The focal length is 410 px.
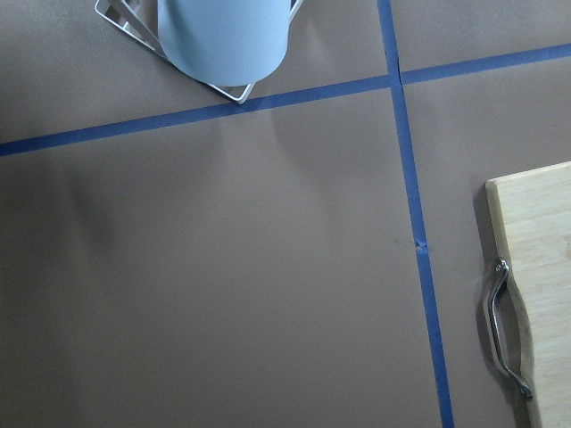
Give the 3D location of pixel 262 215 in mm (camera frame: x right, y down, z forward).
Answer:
(-18, -1, 330)

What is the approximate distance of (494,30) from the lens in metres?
0.321

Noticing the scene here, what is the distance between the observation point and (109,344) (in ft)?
1.097

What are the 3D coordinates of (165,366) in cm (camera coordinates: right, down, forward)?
(-9.7, 12.1, 33.5)

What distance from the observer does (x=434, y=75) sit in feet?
1.061

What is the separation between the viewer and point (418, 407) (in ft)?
1.107

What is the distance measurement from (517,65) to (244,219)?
0.246m

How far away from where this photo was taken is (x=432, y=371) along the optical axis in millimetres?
336

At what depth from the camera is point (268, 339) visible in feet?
1.098

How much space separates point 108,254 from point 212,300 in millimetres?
91

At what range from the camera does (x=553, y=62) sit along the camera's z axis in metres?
0.322

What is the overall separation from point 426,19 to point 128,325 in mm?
337

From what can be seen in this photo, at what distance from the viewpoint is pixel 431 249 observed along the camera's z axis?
0.331m

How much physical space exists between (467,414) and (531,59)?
0.288 m

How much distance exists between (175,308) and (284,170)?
0.463 feet

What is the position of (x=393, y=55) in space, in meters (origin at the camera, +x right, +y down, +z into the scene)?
(0.083, -0.125, 0.323)

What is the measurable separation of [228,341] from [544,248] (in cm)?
25.6

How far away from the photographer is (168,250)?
0.331m
